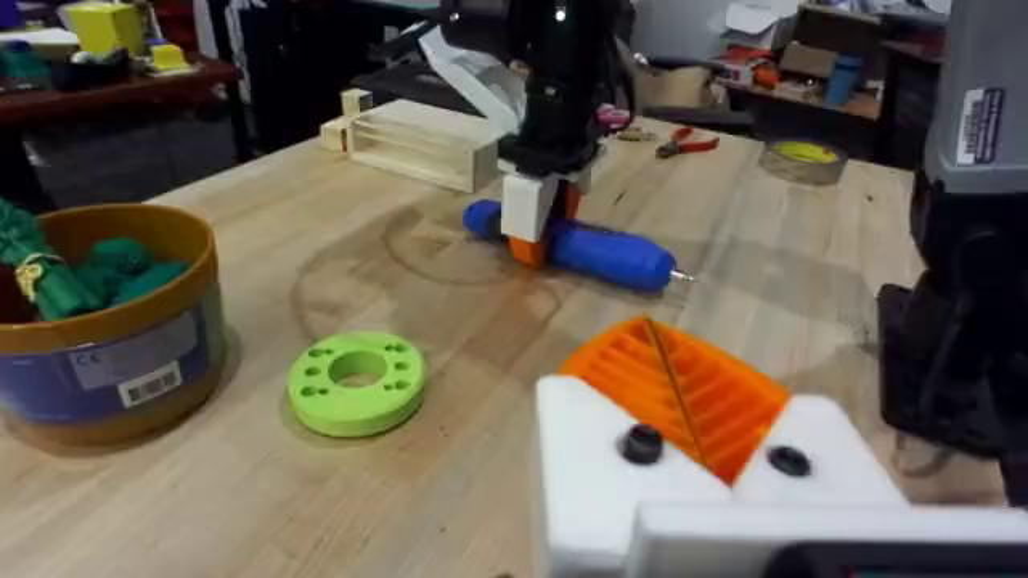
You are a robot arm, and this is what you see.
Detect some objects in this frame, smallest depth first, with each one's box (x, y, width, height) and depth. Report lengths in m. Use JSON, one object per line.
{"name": "brown round container", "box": [0, 204, 225, 242], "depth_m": 0.318}
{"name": "green cloth bundle", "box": [0, 199, 103, 122], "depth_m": 0.351}
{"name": "green plastic ring", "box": [288, 332, 138, 105], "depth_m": 0.363}
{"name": "green cloth bundle", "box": [75, 238, 113, 69], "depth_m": 0.374}
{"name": "wooden box", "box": [345, 100, 156, 93], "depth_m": 0.682}
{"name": "tape roll", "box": [758, 141, 90, 44], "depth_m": 0.757}
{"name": "red pliers", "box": [655, 127, 65, 32], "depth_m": 0.831}
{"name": "blue cup", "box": [824, 56, 39, 52], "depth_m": 1.819}

